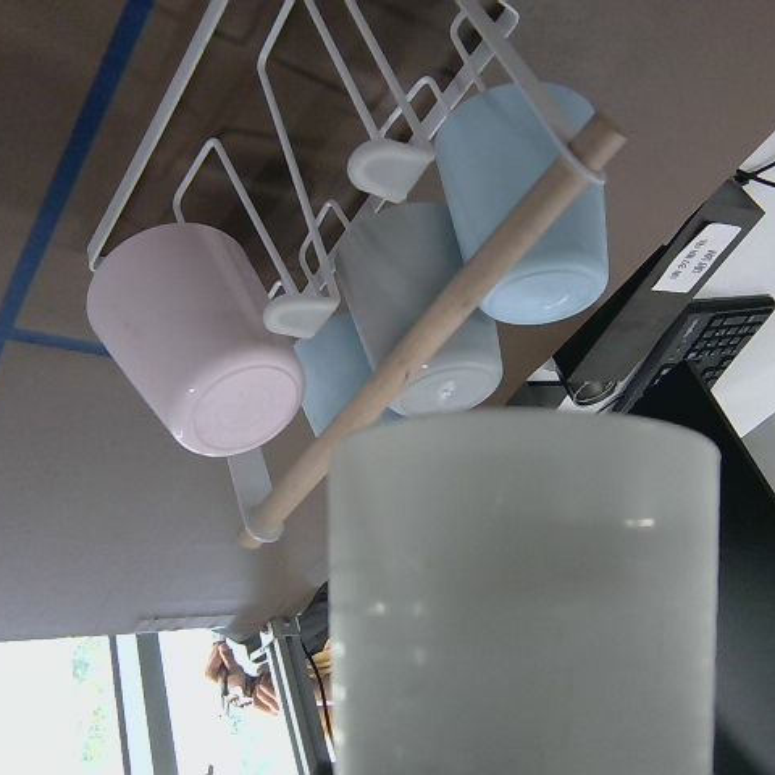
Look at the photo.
If a detector's box slid from the blue cup at (496, 149) onto the pale pink IKEA cup at (176, 299) by mistake, did it slide left or right? left
To touch the pale pink IKEA cup at (176, 299) and then the blue cup at (496, 149), should the gripper travel to the left or right? right
